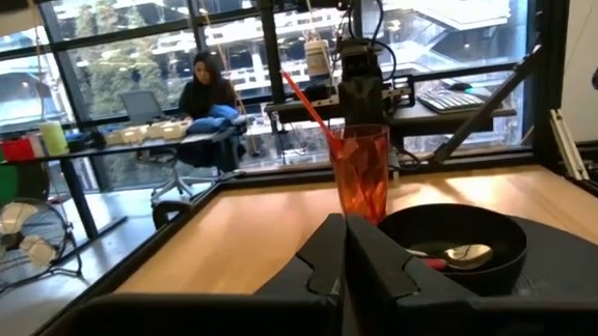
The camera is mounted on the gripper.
How far is the person near (209, 90) from where the picture was taken? Tell me briefly. Answer: That's 9.1 feet.
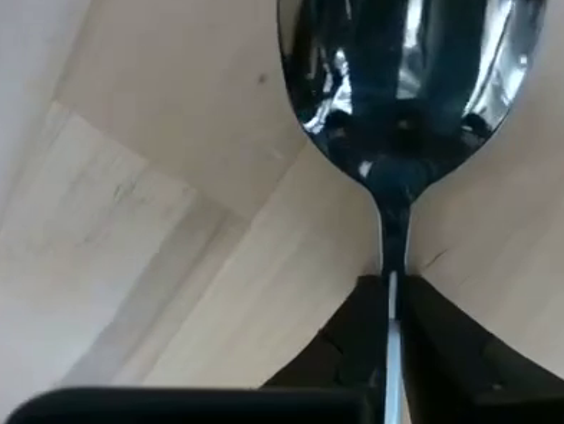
How far is point (513, 209) from where the picture was taken? Tell me briefly. Answer: That's 0.3 feet.
